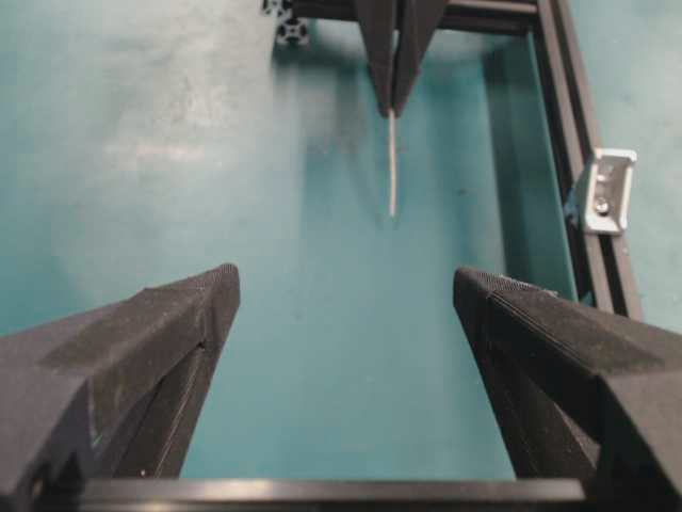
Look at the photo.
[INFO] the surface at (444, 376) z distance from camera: 30.5 cm
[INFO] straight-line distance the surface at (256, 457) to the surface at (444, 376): 9.1 cm
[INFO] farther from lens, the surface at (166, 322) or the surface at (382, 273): the surface at (382, 273)
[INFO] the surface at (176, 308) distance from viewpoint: 12.9 cm
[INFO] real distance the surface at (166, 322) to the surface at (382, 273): 22.0 cm
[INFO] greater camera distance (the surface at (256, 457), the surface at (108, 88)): the surface at (108, 88)
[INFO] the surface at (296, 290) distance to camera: 32.8 cm
